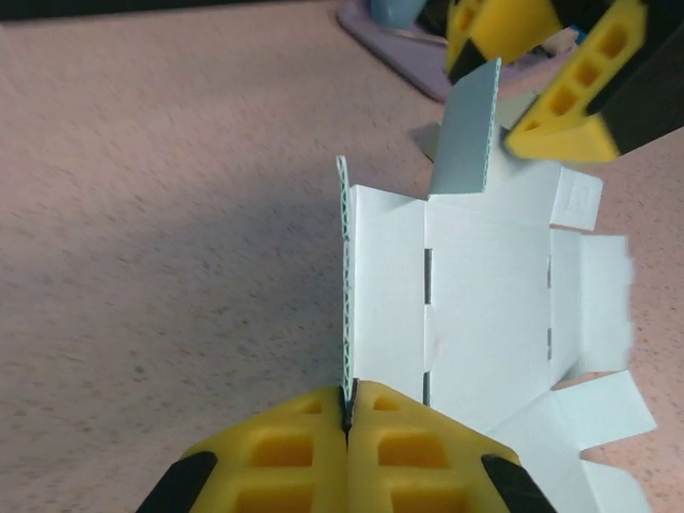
how far away is the spot at pixel column 81, row 115 from the camera in this shot

around 36.8 cm

What is the distance between the camera and the spot at pixel column 605, row 360?

around 23.7 cm

What distance is the spot at pixel column 511, row 231 from the camera at?

around 17.7 cm

How far does the spot at pixel column 175, row 452 lie from the point of view of this shot?

around 23.9 cm

In this picture, how far from the camera is the spot at pixel column 123, row 348?

around 26.5 cm

